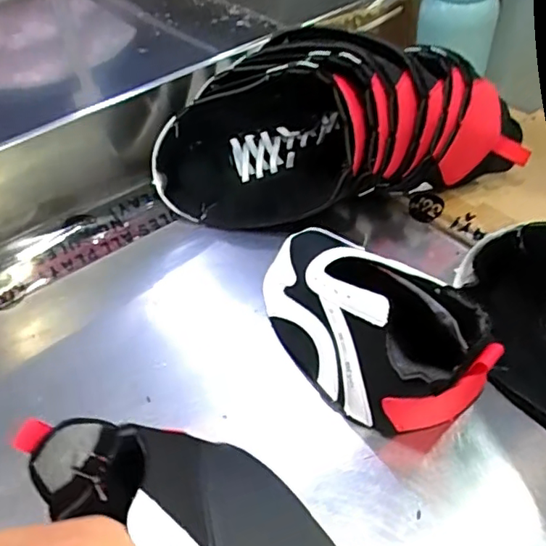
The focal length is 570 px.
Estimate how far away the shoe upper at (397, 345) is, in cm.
41.6
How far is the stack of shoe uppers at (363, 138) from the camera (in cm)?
54.0
